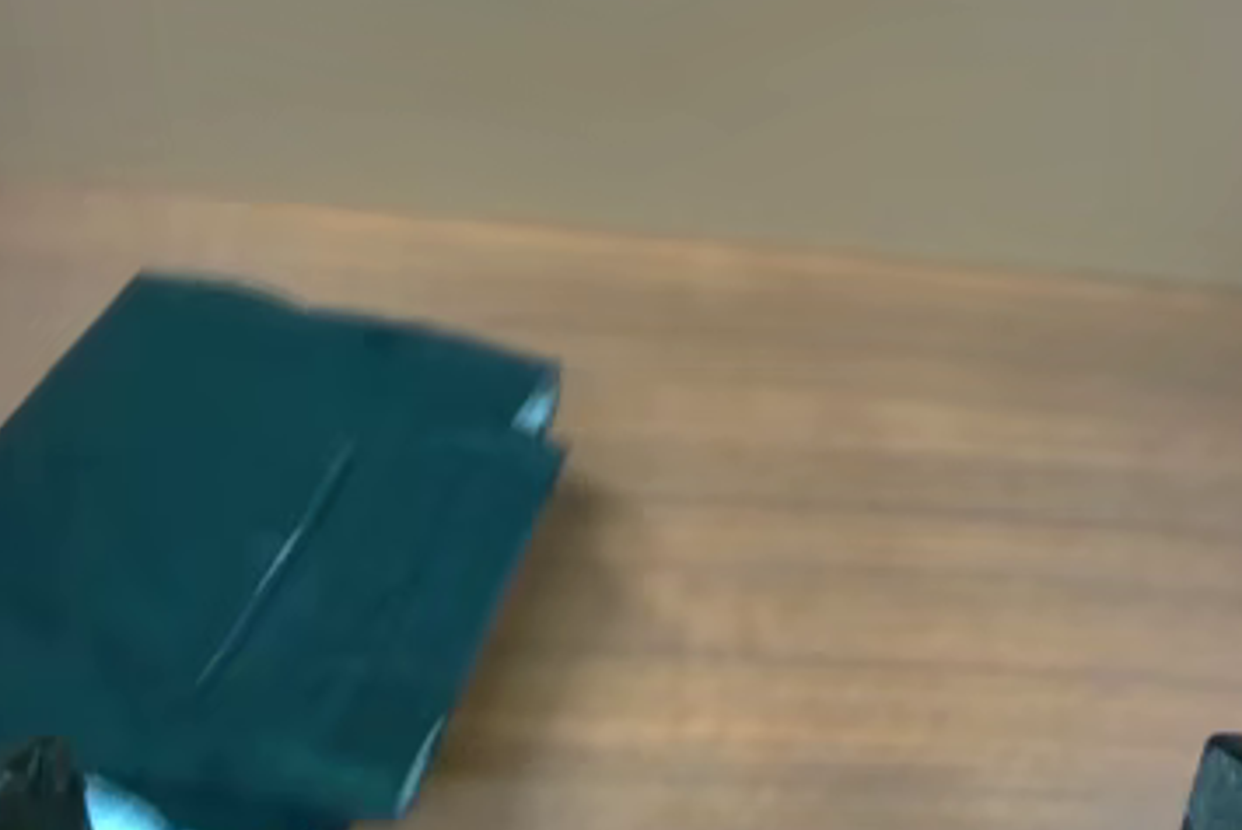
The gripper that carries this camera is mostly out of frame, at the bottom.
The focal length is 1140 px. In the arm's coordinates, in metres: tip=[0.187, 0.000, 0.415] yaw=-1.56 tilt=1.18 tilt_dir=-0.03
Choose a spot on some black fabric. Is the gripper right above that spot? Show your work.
Black fabric: at (190, 590)
Where the gripper would land: below the image
Offset right in the image ≈ -0.160 m
Offset up in the image ≈ 0.221 m
Image right, in the arm's axes = (cos(yaw), sin(yaw)) = (cos(-1.56), sin(-1.56)) = (0.011, -1.000)
Image up, in the arm's axes = (-sin(yaw), cos(yaw)) = (1.000, 0.011)
Move = offset right × image right + offset up × image up = -0.160 × (0.011, -1.000) + 0.221 × (1.000, 0.011) = (0.219, 0.162) m
Target = tip + move = (0.187, 0.000) + (0.219, 0.162) = (0.406, 0.162) m
Distance to move = √(0.219² + 0.162²) = 0.272 m
Lined up (within 0.02 m)? 0.272 ≥ 0.02, so no
